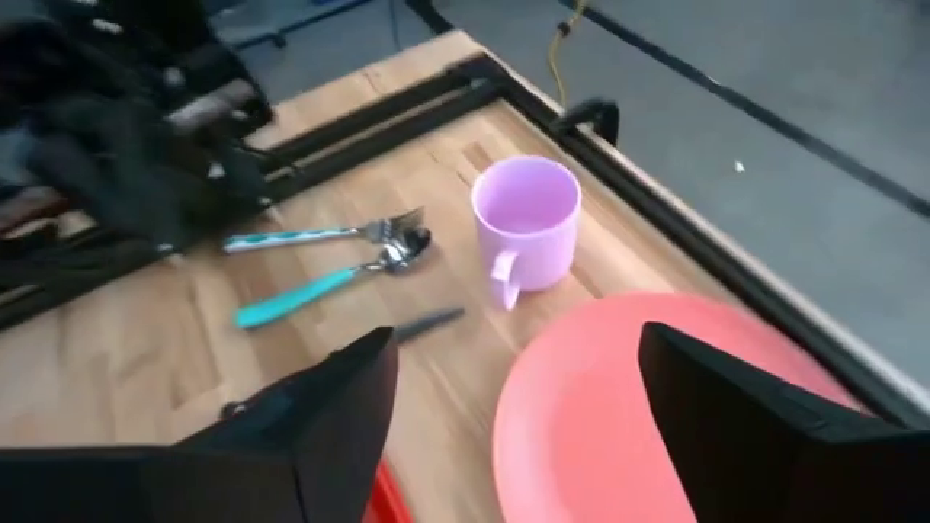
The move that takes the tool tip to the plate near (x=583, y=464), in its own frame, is 7 cm right, 19 cm down and 16 cm forward.
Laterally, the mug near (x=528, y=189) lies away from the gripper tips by 4 cm right.
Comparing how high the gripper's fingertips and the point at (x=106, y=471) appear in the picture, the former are higher.
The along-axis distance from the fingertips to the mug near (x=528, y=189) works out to 31 cm.
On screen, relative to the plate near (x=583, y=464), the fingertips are higher.
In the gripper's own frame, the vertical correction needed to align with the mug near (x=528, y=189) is 3 cm down.
